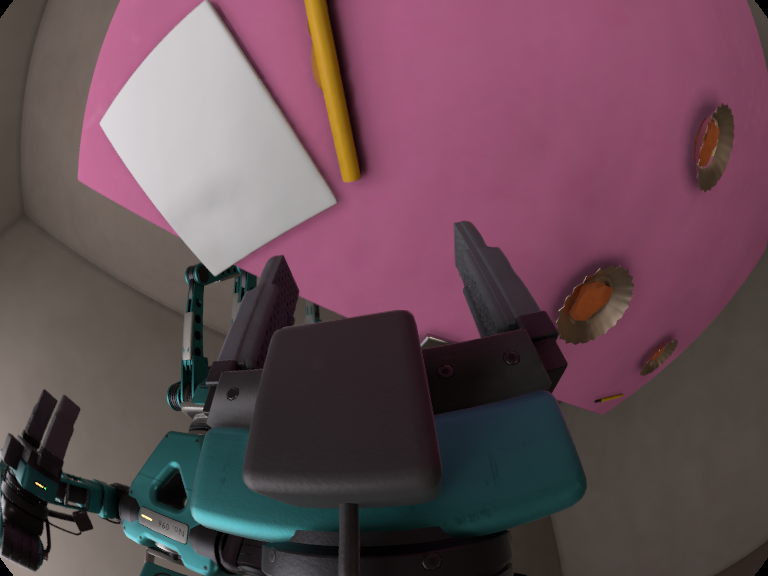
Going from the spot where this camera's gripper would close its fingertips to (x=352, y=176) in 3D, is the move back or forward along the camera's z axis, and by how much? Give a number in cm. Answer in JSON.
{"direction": "forward", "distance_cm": 12.3}

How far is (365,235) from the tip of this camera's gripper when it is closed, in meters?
0.199

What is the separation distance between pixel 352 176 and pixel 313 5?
188 millimetres

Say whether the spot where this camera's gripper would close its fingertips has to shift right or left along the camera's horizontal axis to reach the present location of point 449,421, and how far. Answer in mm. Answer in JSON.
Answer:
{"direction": "right", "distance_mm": 22}

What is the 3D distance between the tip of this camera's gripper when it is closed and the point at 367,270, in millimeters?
227

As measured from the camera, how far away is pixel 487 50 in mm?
209

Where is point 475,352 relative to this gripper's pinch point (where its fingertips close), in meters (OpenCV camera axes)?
(0.031, 0.034, -0.087)

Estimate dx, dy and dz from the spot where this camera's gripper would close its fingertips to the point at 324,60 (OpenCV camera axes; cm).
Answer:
(-4.8, -19.5, 4.3)

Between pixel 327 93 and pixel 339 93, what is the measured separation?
12mm

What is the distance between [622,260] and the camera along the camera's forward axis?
0.395 meters

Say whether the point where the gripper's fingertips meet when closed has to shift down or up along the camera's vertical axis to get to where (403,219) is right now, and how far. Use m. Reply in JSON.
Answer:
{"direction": "up", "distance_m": 0.067}

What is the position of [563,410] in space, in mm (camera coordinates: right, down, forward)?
(1981, 1352, 2482)

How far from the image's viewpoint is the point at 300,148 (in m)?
0.267

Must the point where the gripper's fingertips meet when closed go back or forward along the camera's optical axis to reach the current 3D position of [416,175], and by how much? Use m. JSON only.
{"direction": "forward", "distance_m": 0.145}

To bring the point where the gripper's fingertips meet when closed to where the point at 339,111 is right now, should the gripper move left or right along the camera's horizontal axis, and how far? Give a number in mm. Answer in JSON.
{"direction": "left", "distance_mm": 36}

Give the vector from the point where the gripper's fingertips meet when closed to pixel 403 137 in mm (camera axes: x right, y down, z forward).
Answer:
(28, -145, 117)

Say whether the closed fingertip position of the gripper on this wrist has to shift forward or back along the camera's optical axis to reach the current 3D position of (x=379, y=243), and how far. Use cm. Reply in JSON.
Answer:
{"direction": "forward", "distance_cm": 20.0}

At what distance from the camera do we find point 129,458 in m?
0.722

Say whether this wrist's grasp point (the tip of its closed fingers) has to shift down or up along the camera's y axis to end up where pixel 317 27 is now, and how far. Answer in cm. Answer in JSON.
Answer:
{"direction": "up", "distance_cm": 22.3}
